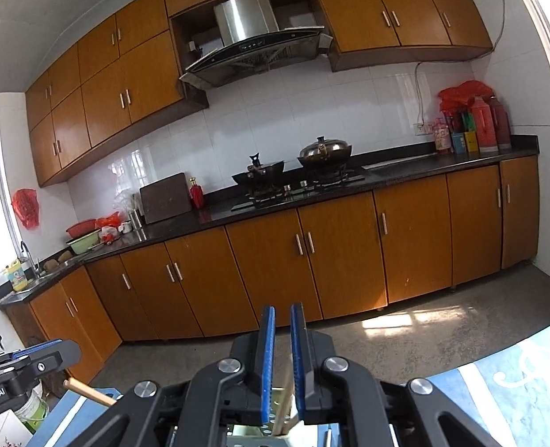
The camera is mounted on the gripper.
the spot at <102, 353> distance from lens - 1.5 meters
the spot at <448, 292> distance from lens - 1.4 meters
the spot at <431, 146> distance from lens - 1.7 meters
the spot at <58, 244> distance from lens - 1.9 meters
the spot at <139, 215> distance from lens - 2.0 meters
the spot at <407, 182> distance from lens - 1.2 meters
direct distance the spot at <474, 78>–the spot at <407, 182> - 1.3 meters
